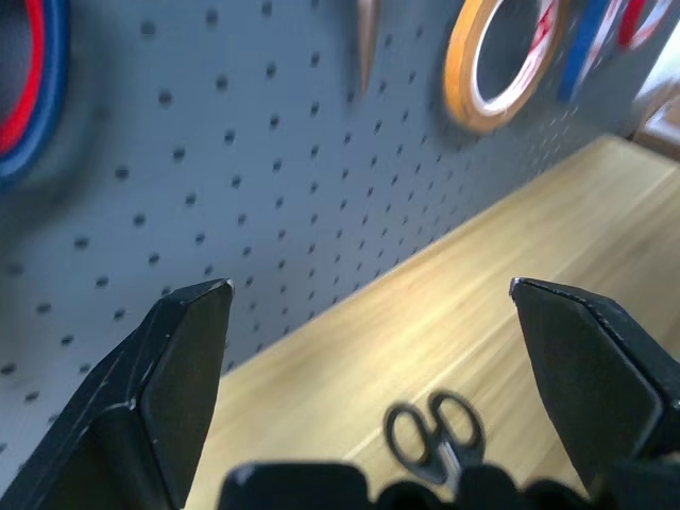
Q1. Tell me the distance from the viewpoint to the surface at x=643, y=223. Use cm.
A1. around 44.5 cm

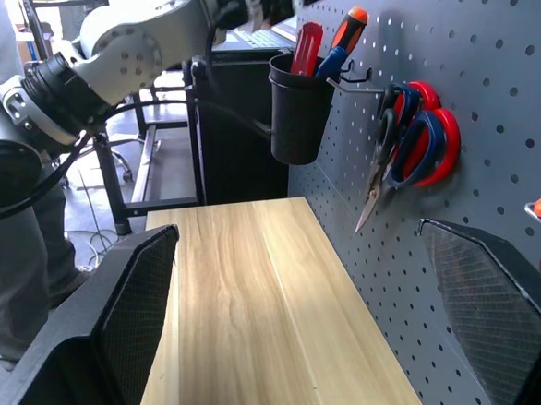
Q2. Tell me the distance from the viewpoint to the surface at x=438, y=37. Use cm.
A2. around 27.8 cm

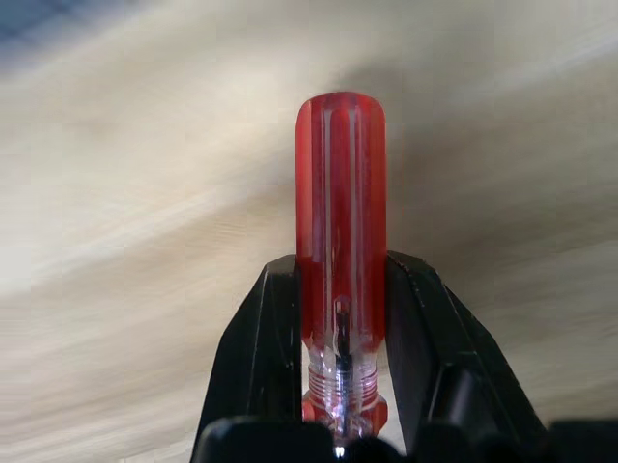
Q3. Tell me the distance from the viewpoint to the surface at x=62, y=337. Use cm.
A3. around 16.5 cm

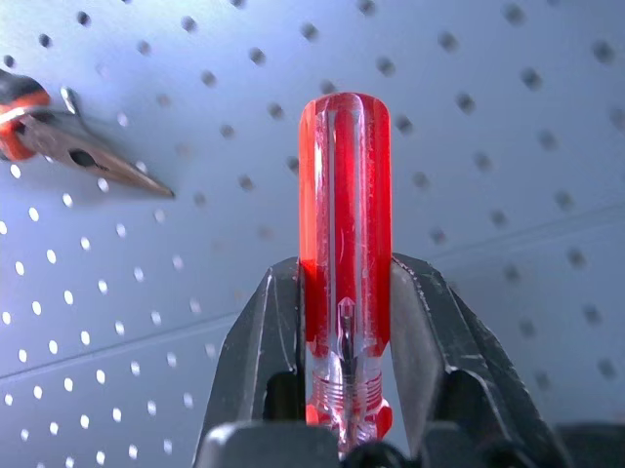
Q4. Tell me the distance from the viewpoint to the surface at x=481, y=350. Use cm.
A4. around 6.5 cm

